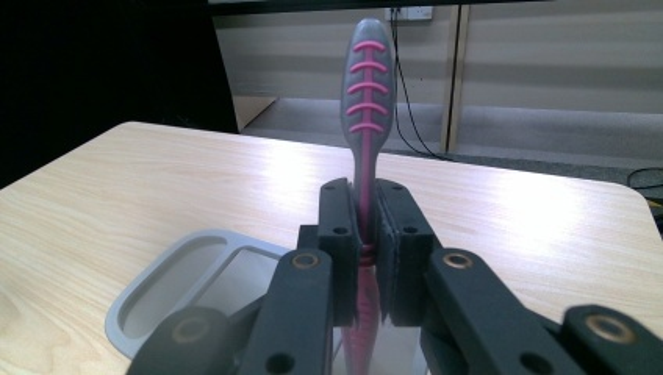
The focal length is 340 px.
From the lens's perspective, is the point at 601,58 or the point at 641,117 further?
the point at 641,117

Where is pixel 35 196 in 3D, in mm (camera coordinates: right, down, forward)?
(-429, 13, 489)

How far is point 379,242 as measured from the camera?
0.090 metres

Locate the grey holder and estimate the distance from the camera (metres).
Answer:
(147, 302), 0.182 metres

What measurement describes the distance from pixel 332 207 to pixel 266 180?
0.360m

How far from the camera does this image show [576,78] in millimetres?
1187

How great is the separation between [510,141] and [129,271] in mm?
1565

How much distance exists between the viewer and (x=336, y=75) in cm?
153.4

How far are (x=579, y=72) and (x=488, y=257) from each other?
48.08 inches

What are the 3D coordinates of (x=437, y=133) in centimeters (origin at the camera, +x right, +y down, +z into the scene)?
(48.5, -24.4, 155.4)

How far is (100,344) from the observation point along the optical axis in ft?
0.925

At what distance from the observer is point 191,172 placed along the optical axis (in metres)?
0.482

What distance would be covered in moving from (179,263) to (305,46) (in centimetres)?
146.8

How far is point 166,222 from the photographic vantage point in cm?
39.8

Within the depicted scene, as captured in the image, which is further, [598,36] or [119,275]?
[598,36]

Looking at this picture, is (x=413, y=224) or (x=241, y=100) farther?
(x=241, y=100)

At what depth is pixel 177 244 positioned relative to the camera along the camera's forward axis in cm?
20.1

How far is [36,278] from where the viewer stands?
1.159ft
